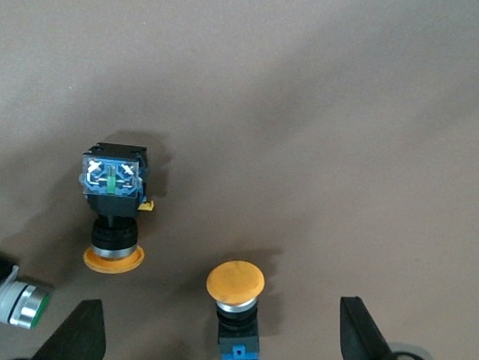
Operator: Which way is the white-grey green button near (x=3, y=296) from the fingertips, left or right, and how far?
Robot: 5.9 inches to the left
Operator: If the gripper moves 2 inches in the direction it points, is it still short of the white-grey green button near (x=3, y=296), or not? Write 1 for yes and 0 for no.
Robot: 1
